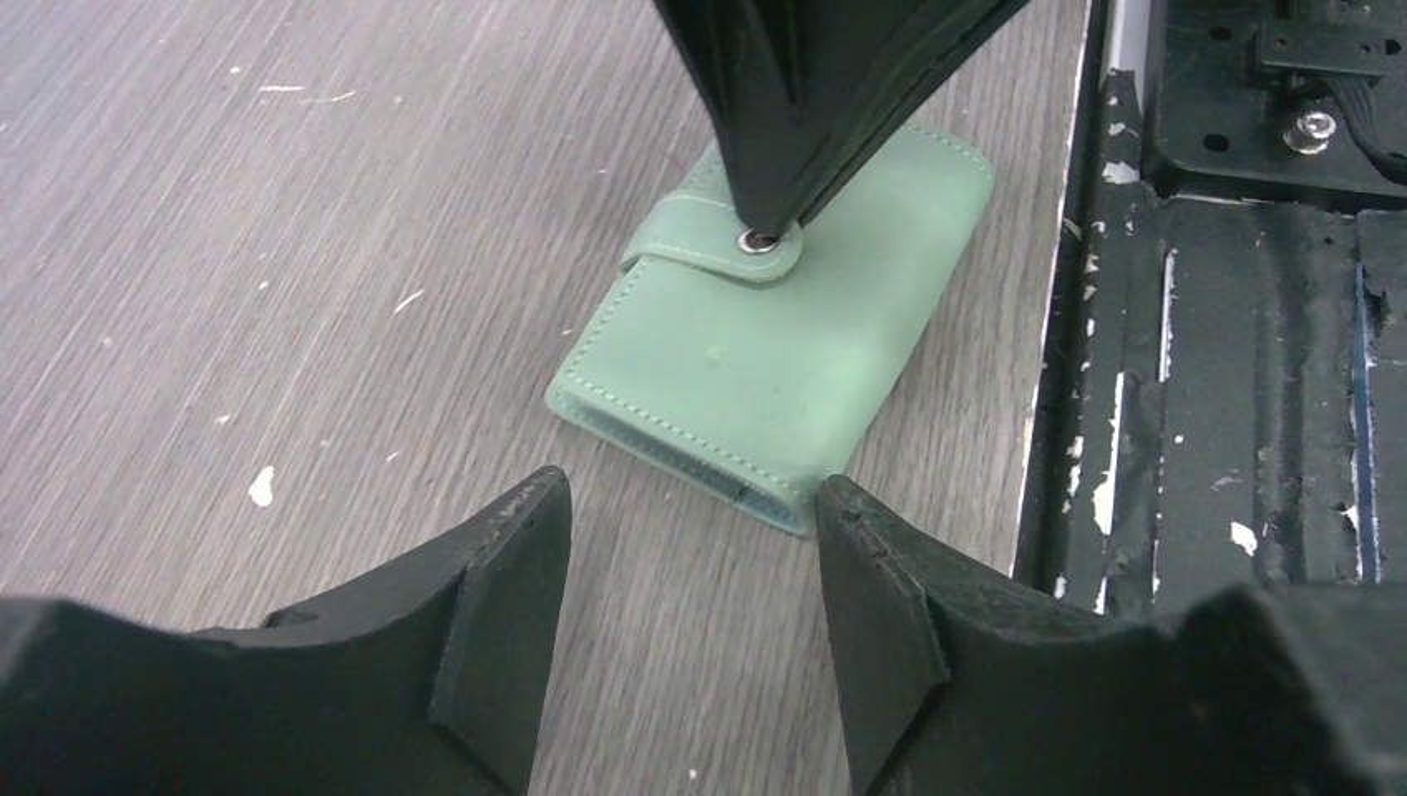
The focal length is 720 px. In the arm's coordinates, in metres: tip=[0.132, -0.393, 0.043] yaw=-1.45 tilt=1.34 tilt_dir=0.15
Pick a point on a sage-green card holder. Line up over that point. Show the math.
Sage-green card holder: at (745, 347)
Spot straight below the gripper: (707, 526)
Error right in the image ≈ 0.013 m
Error up in the image ≈ 0.034 m
Image right, in the arm's axes = (cos(yaw), sin(yaw)) = (cos(-1.45), sin(-1.45)) = (0.121, -0.993)
Image up, in the arm's axes = (-sin(yaw), cos(yaw)) = (0.993, 0.121)
Move = error right * image right + error up * image up = 0.013 * (0.121, -0.993) + 0.034 * (0.993, 0.121) = (0.035, -0.009) m
New position = tip + move = (0.132, -0.393) + (0.035, -0.009) = (0.167, -0.402) m
Length of the move = sqrt(0.035^2 + (-0.009)^2) = 0.036 m
Already lined up (within 0.02 m)? 0.036 >= 0.02, so no
